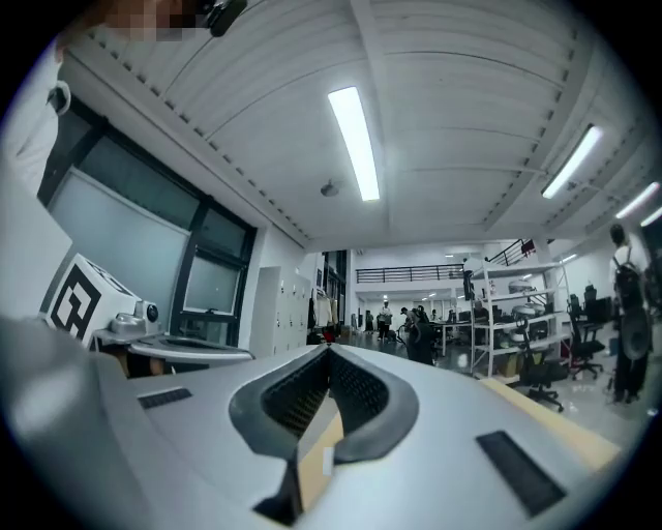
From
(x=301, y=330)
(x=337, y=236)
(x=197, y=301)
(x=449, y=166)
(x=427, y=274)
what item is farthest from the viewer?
(x=427, y=274)

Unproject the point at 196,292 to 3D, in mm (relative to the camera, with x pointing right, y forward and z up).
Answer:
(-1659, 1594, -308)

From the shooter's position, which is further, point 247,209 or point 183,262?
point 247,209

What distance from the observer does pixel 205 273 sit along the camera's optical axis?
173.0 cm

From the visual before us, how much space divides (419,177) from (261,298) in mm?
2564

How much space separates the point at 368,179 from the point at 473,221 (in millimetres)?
2352

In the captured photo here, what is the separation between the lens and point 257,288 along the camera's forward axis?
206.5cm

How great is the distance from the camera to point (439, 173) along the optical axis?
149.5 cm

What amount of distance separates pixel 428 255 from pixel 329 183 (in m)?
4.570

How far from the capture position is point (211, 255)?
71.31 inches

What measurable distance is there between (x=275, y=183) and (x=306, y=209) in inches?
26.30

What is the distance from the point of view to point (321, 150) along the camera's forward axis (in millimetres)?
1424

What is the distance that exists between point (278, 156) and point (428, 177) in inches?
70.75

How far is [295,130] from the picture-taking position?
1209mm

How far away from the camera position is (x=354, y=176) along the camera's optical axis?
5.717ft

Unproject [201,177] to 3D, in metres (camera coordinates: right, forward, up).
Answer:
(-1.512, 1.390, 1.064)

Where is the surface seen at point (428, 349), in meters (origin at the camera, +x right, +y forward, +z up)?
(0.882, 1.165, -0.726)

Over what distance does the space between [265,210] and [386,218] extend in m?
1.956

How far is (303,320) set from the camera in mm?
2443

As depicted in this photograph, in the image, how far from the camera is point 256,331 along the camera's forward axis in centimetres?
188.0

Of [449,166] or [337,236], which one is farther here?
[337,236]

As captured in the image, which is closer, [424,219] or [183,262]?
[183,262]

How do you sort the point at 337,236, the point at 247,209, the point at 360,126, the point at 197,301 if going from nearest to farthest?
the point at 360,126 < the point at 197,301 < the point at 247,209 < the point at 337,236
